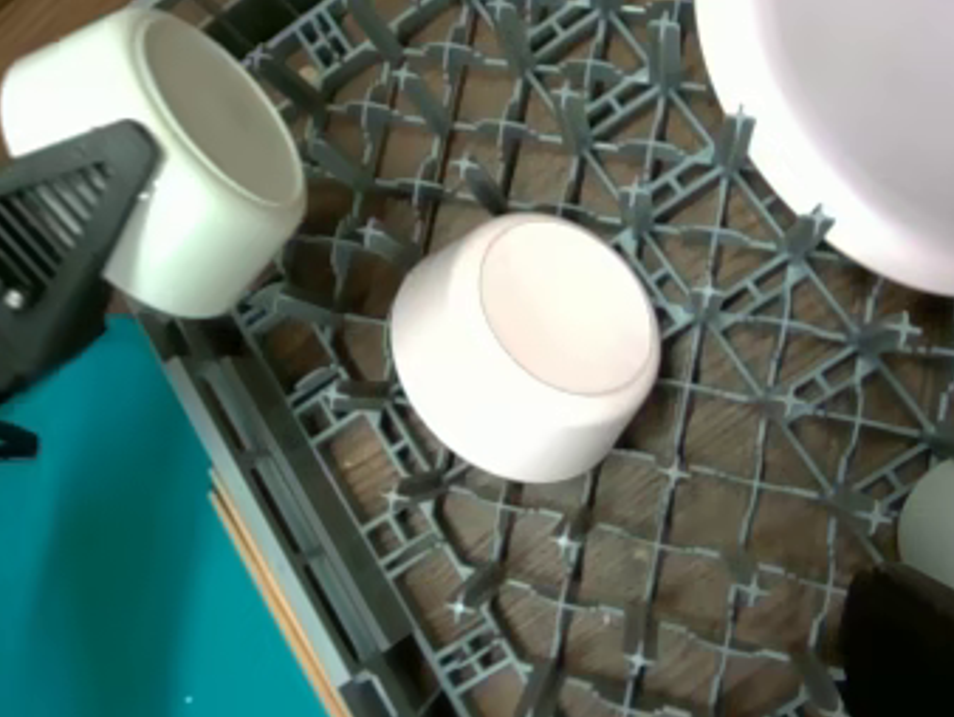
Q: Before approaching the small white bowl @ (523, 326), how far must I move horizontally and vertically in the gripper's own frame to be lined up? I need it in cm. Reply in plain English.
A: Move 4.3 cm right and 10.0 cm down.
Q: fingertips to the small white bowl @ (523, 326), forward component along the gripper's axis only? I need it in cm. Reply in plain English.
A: The small white bowl @ (523, 326): 25.5 cm.
